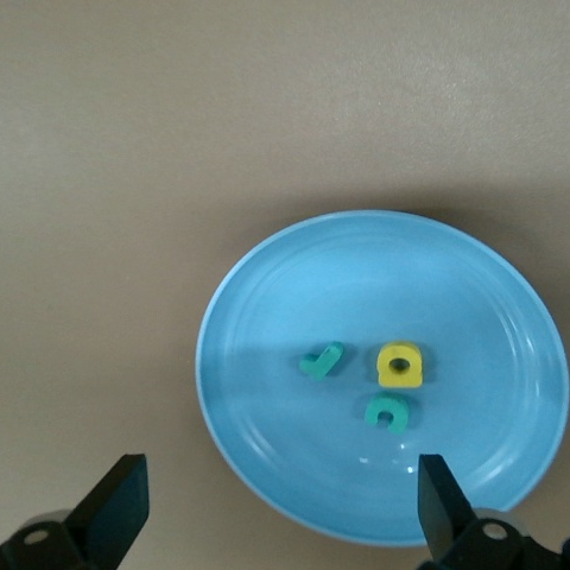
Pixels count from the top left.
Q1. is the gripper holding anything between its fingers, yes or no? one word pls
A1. No

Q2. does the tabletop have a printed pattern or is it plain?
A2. It's a plain beige-brown surface with no printed pattern.

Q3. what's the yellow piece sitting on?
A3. the blue plate

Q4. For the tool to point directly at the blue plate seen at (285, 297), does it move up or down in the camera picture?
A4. up

